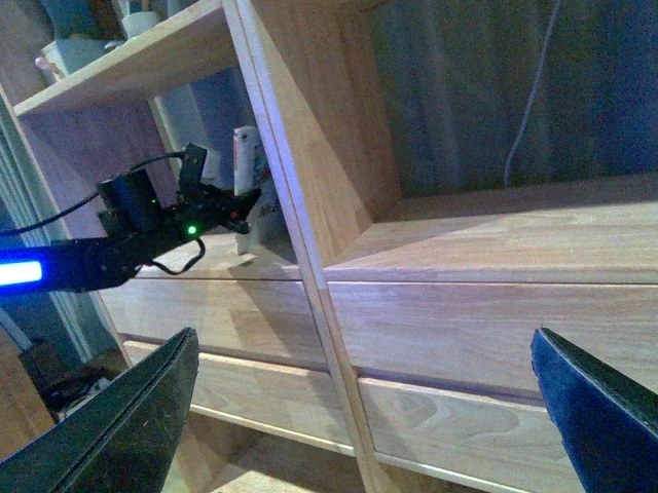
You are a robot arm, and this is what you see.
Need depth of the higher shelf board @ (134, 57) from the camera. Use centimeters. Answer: It's roughly 54.9 centimeters from the lens.
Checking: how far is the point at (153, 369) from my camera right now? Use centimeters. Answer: About 8.1 centimeters.
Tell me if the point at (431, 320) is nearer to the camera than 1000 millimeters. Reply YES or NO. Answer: YES
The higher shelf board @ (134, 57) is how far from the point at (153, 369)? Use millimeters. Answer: I get 594 millimeters.
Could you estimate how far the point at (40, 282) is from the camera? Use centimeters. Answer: 40.6 centimeters, roughly.
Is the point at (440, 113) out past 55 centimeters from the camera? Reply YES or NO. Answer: YES
